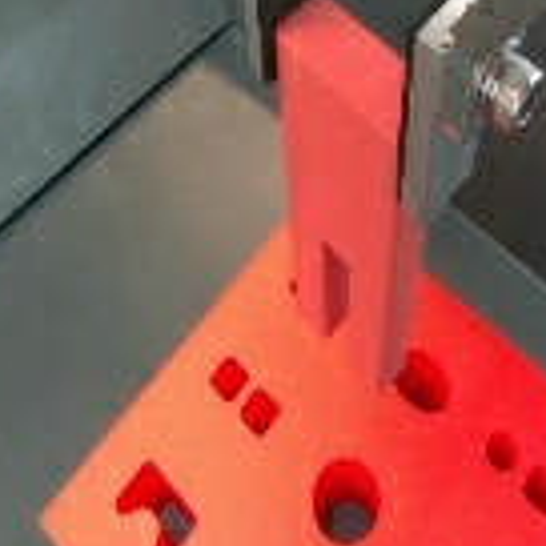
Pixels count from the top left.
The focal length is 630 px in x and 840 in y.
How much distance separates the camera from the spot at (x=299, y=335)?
37.8 centimeters
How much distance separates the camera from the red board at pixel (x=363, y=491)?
35.6 centimeters
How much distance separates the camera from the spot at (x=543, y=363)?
40.6 centimeters
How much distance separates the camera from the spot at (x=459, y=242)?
45.5 centimeters
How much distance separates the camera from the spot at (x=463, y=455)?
33.5 centimeters
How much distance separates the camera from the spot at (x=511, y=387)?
34.9 centimeters
